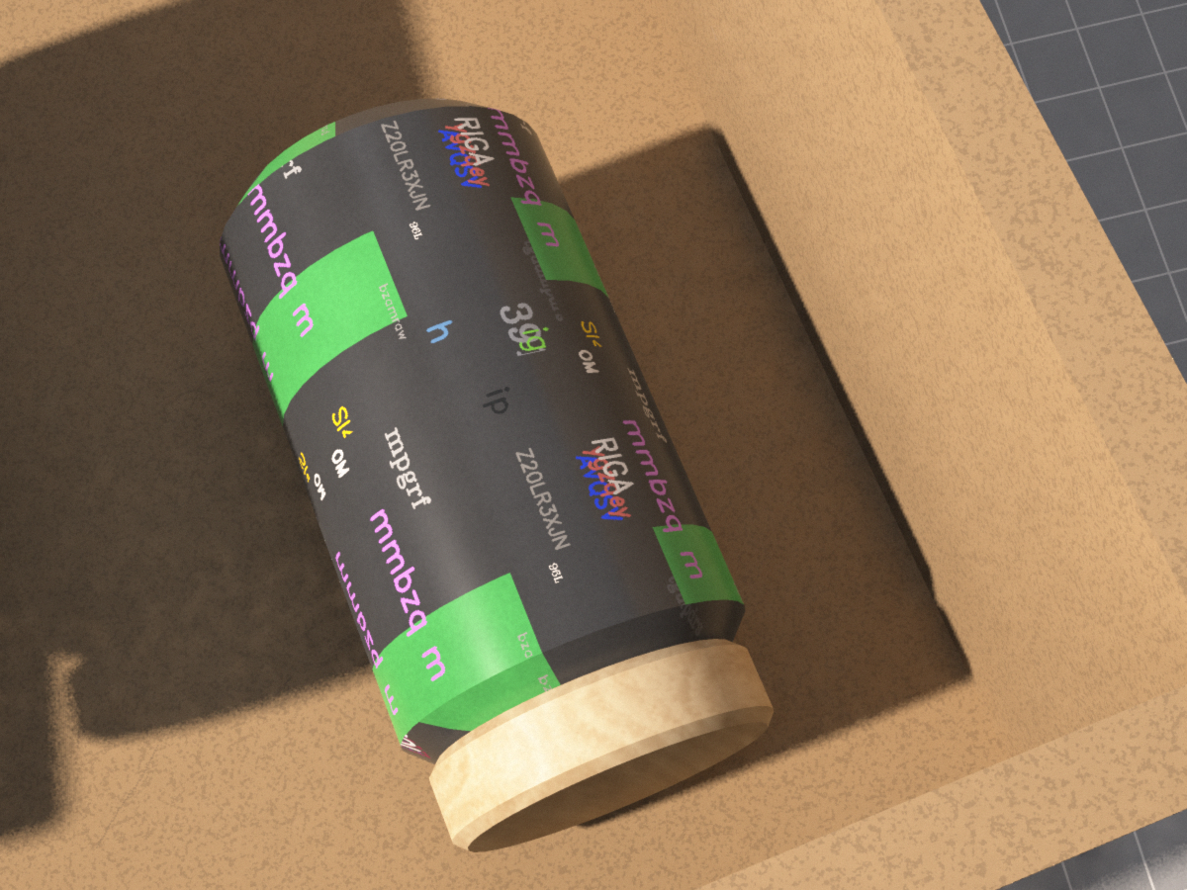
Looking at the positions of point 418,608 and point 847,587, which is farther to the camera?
point 847,587

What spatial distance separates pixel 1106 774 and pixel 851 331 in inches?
5.07

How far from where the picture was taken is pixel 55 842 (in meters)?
0.341

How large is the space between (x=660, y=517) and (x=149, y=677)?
112mm

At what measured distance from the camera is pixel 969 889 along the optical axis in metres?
0.222

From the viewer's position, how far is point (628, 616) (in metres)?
0.289

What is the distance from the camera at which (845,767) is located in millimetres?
343

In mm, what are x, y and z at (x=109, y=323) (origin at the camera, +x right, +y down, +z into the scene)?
(-98, -25, 373)

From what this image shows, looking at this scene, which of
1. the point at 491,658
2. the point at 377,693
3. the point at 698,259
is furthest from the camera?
the point at 698,259

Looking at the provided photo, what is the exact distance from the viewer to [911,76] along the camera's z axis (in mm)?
258

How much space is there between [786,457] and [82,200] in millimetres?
155

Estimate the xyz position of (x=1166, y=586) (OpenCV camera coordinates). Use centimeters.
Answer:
(7.4, 1.8, 23.8)

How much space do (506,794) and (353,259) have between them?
0.093m

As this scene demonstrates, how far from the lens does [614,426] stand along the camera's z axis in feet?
1.003

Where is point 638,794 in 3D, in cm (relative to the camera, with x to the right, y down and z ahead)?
(0.8, 6.3, 32.9)

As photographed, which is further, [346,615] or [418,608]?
[346,615]

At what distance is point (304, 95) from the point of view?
0.389m

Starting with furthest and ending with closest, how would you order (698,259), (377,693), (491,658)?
(698,259)
(377,693)
(491,658)

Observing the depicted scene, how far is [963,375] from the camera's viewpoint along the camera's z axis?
285mm

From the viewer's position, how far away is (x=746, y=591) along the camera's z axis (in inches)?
13.94

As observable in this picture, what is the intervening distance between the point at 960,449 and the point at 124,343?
17.2 cm

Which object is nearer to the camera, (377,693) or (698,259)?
(377,693)

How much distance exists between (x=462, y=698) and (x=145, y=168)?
153 millimetres
